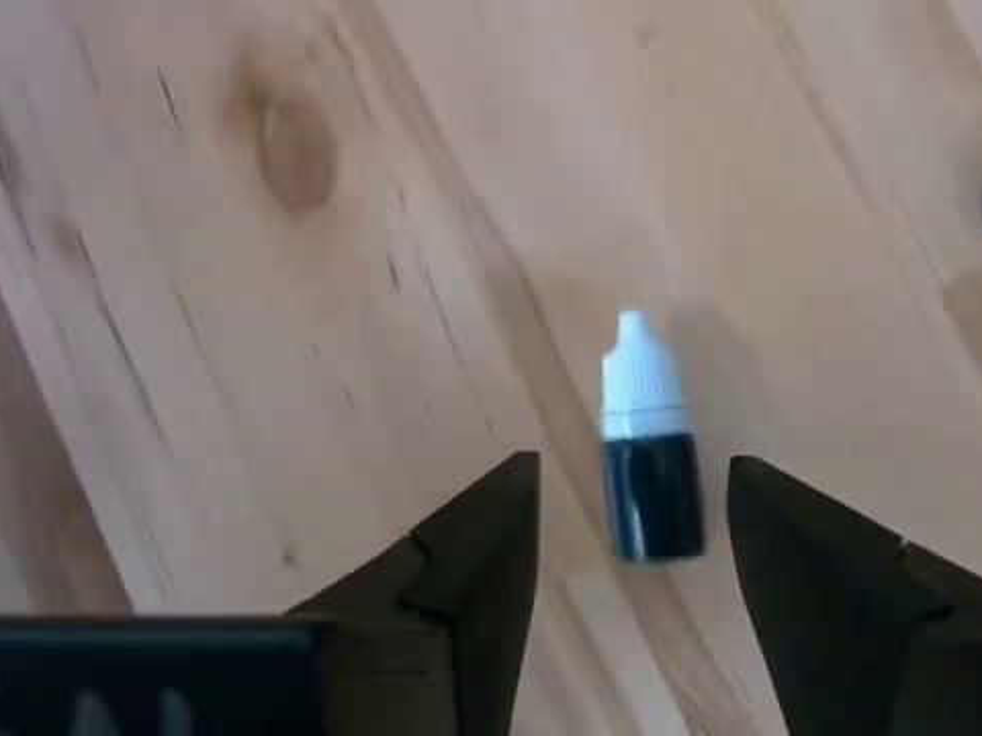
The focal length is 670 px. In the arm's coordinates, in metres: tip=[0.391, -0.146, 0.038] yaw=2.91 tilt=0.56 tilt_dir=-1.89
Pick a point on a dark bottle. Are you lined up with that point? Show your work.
Dark bottle: at (647, 458)
Going straight down, the gripper lands at: (636, 493)
Gap right in the picture ≈ 0.003 m
Gap up in the picture ≈ 0.007 m
Picture right, in the arm's axes = (cos(yaw), sin(yaw)) = (cos(2.91), sin(2.91)) = (-0.973, 0.230)
Picture up, in the arm's axes = (-sin(yaw), cos(yaw)) = (-0.230, -0.973)
Move = gap right × picture right + gap up × picture up = 0.003 × (-0.973, 0.230) + 0.007 × (-0.230, -0.973) = (-0.005, -0.006) m
New position = tip + move = (0.391, -0.146) + (-0.005, -0.006) = (0.386, -0.152) m
Length of the move = √((-0.005)² + (-0.006)²) = 0.008 m
Lined up (within 0.02 m)? 0.008 < 0.02, so yes
